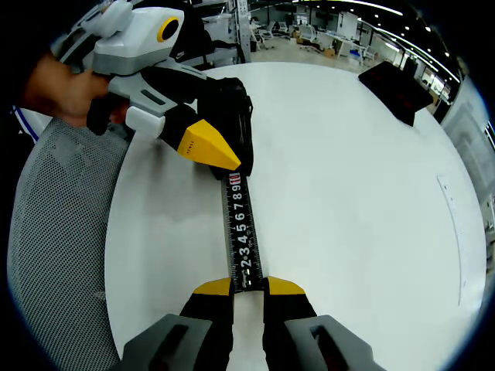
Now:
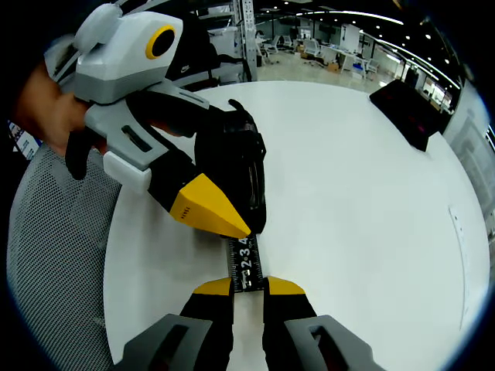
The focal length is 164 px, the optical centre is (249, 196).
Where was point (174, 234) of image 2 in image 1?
[176, 186]
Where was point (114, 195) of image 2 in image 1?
[119, 163]
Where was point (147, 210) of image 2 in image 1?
[151, 170]
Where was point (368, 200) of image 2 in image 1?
[352, 158]
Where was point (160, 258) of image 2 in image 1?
[163, 208]
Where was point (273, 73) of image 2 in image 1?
[268, 58]
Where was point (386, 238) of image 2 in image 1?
[371, 191]
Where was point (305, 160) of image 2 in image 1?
[292, 124]
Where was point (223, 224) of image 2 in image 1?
[218, 154]
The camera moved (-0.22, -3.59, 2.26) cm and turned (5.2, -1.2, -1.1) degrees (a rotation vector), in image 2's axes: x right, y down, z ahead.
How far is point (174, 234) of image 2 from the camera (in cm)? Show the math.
In image 1: (176, 186)
Lens distortion: too large to triangulate
Depth by eye ≈ 15.0 cm
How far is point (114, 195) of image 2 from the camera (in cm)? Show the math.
In image 1: (119, 163)
Lens distortion: too large to triangulate
Depth by eye ≈ 19.0 cm
